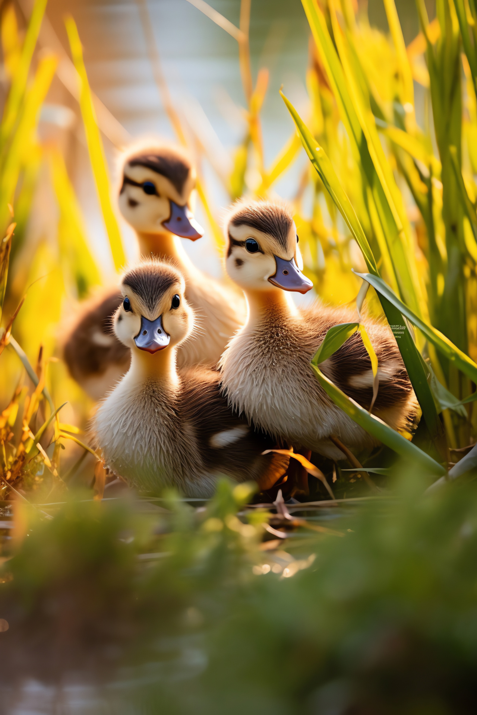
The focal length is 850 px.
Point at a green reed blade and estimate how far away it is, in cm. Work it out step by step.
Position in the image: (369, 259)
Opposite edges: (280, 93), (441, 442)
Size in the image = √((441 − 280)² + (442 − 93)²) = 384 px
True size ≈ 16.3 cm
Distance from the camera = focal length × true size / size in the image = 850 × 16.3 / 384 = 36.1 cm
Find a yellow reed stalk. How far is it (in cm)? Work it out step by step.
Position in the image: (94, 148)
Opposite edges: (69, 17), (118, 270)
Size in the image = √((118 − 69)² + (270 − 17)²) = 258 px
True size ≈ 17.2 cm
Distance from the camera = focal length × true size / size in the image = 850 × 17.2 / 258 = 56.7 cm
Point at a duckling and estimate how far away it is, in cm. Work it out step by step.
Position in the image: (295, 341)
Opposite edges: (229, 214), (357, 450)
Size in the image = √((357 − 229)² + (450 − 214)²) = 268 px
True size ≈ 12.7 cm
Distance from the camera = focal length × true size / size in the image = 850 × 12.7 / 268 = 40.3 cm
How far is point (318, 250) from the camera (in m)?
0.566
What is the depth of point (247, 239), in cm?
40.8
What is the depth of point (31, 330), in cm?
59.6
